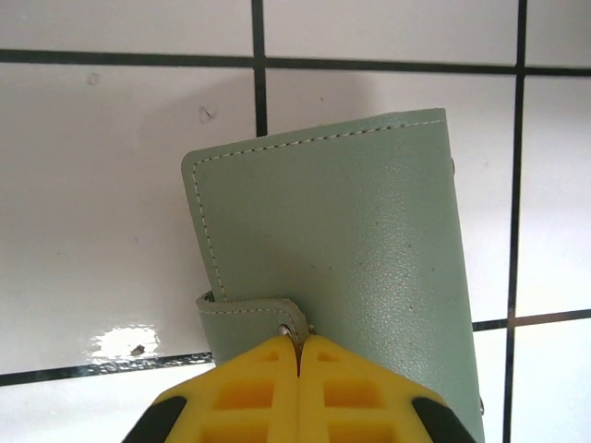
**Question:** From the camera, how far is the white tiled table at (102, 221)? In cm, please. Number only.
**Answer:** 11.6

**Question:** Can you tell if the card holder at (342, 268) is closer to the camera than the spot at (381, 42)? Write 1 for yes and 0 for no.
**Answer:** 1

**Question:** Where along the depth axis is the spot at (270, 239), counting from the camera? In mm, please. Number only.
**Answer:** 94

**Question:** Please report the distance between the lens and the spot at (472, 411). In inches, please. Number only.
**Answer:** 4.2

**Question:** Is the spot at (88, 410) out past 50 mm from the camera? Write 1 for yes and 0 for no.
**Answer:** 1

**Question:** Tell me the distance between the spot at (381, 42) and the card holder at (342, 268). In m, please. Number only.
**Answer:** 0.084

